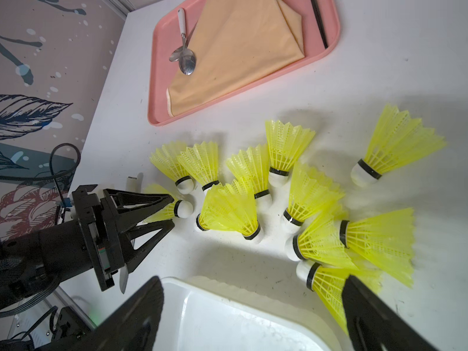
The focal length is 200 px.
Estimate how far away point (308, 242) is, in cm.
21.3
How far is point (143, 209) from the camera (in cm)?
23.4
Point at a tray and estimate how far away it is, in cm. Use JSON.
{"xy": [167, 40], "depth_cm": 45.3}
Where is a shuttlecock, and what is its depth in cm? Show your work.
Location: (403, 142)
Edge pixels: (378, 120), (401, 166)
Size in pixels = √((401 − 378)² + (166 − 120)²) = 51 px
Physical size ≈ 5.2 cm
Depth = focal length × physical size ÷ size in pixels = 200 × 5.2 ÷ 51 = 20.4 cm
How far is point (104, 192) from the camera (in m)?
0.22
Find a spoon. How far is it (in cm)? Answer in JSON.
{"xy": [187, 61], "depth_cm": 38.0}
